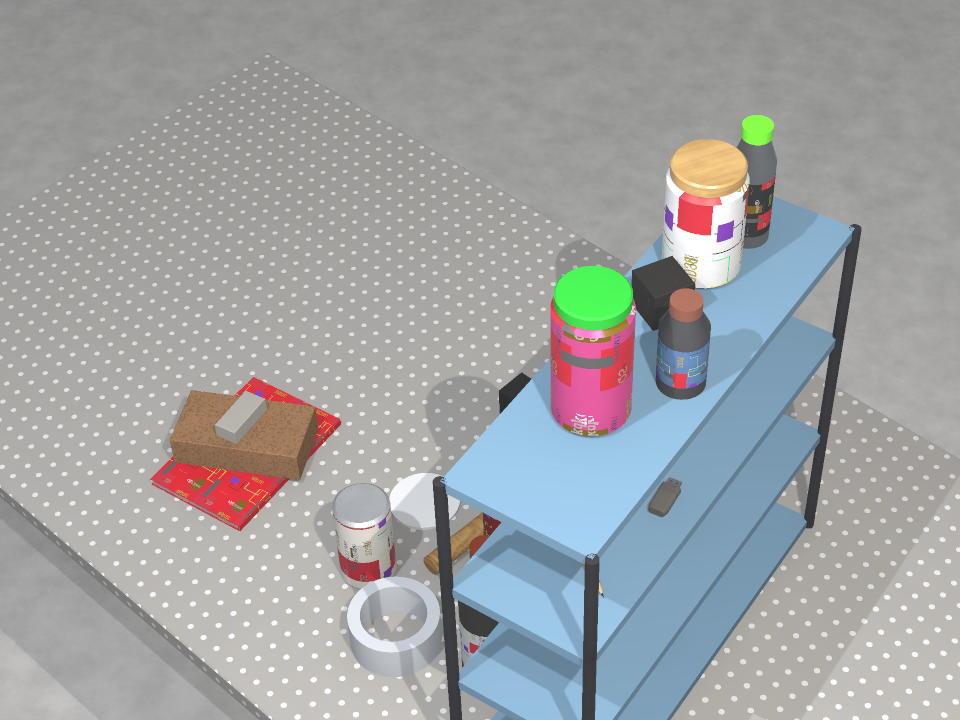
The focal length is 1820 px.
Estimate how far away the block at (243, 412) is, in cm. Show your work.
Physical span ~ 6.9 cm
Endpoints: (222, 437), (259, 396)
Span in pixels = sqrt((259 - 222)**2 + (437 - 396)**2) = 55 px
Distance = focal length * physical span / span in pixels = 1820 * 6.9 / 55 = 228.3 cm
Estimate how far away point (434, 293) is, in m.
2.47
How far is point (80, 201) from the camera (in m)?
2.63
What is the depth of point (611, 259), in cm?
250.7
